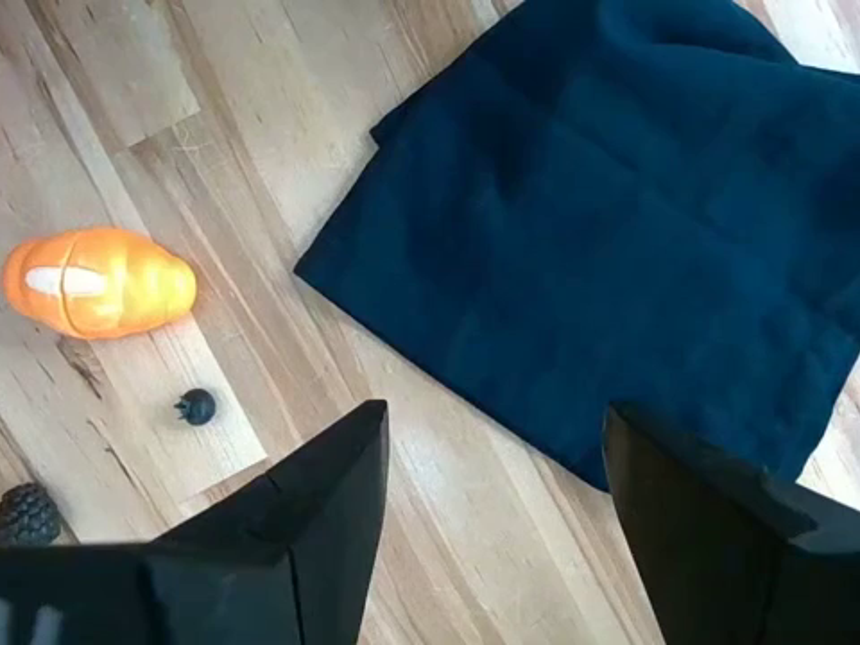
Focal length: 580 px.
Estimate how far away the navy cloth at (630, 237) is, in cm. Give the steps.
Physical span ≈ 19.2 cm
Edges: (500, 421), (771, 38)
Span in pixels = √((771 − 500)² + (421 − 38)²) = 469 px
Distance = focal length × physical span ÷ span in pixels = 580 × 19.2 ÷ 469 = 23.7 cm
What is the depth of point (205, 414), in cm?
23.9
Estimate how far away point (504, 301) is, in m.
0.248
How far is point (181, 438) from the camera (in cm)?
24.9
